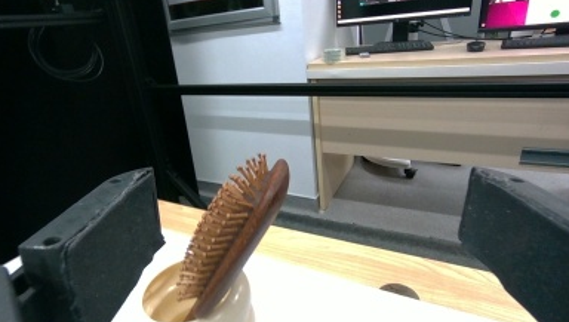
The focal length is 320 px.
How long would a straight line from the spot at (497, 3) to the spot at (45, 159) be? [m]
around 1.912 m
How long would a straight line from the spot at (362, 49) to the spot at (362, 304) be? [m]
around 1.298 m
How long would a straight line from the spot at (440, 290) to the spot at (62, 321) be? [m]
around 0.424 m
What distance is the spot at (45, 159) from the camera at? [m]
around 1.259 m
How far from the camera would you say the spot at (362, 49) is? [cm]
around 144.8 cm
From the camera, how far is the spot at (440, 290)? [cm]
around 39.3 cm
